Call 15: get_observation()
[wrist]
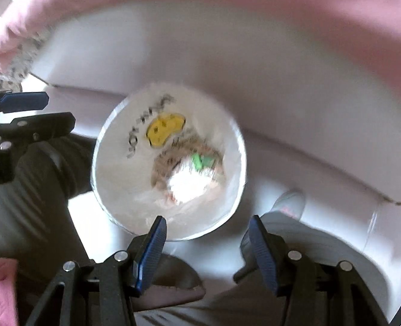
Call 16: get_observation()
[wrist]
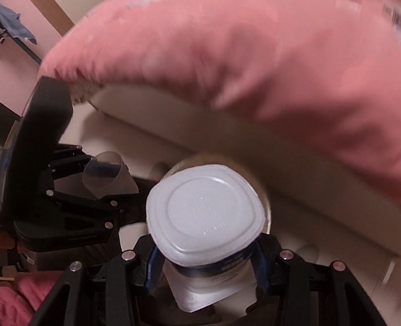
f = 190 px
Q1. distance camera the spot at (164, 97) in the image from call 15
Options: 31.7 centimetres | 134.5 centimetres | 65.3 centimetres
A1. 31.7 centimetres

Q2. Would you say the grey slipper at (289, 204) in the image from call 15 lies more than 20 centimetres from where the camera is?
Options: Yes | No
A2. Yes

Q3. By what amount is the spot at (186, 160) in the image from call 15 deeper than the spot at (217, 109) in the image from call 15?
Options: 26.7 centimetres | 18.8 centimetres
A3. 26.7 centimetres

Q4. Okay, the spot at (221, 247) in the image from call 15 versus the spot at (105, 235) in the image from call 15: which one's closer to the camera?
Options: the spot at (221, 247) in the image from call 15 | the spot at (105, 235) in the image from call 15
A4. the spot at (221, 247) in the image from call 15

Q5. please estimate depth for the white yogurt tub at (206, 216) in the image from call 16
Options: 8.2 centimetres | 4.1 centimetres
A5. 8.2 centimetres

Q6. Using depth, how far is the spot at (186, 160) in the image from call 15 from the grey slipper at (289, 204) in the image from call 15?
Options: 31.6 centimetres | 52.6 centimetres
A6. 31.6 centimetres

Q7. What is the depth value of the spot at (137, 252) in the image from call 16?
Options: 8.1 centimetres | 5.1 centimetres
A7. 8.1 centimetres

